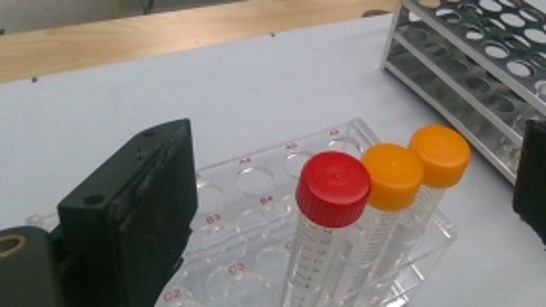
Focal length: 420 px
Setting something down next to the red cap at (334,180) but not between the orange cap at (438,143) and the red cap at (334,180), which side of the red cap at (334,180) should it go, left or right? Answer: Left.
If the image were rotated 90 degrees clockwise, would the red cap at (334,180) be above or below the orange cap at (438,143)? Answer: Above.
